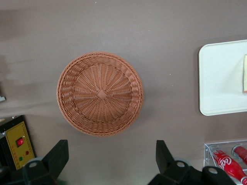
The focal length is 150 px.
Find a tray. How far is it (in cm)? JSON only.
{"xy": [218, 77], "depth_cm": 55.2}
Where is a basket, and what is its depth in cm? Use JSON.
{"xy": [100, 93], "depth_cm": 54.7}
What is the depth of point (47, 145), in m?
0.60
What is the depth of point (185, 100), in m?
0.57
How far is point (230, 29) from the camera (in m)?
0.52
